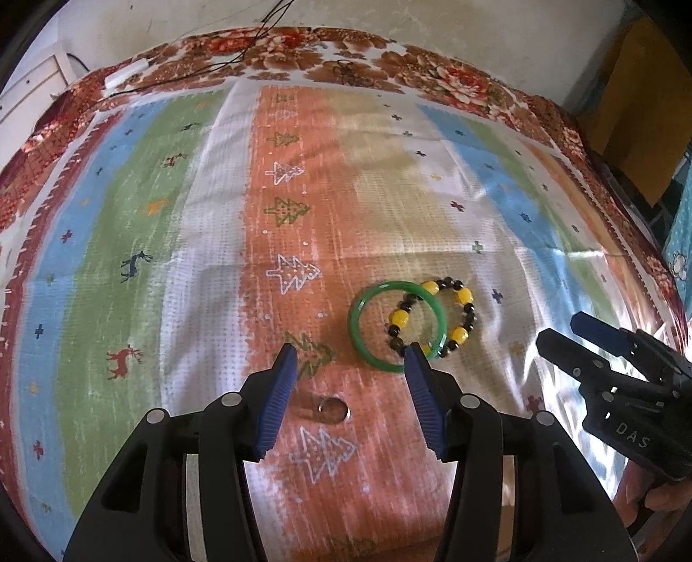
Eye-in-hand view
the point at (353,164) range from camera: 12 inches.
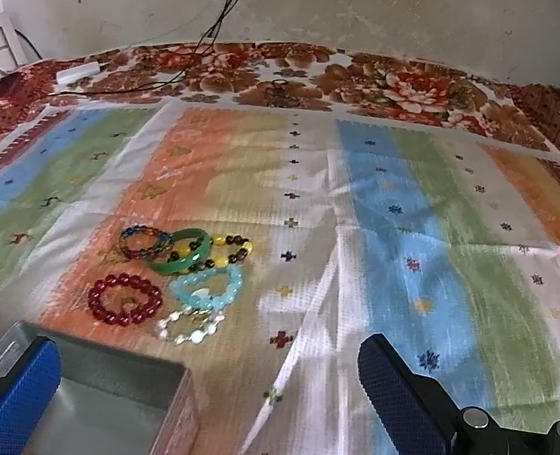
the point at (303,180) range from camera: 21 inches.
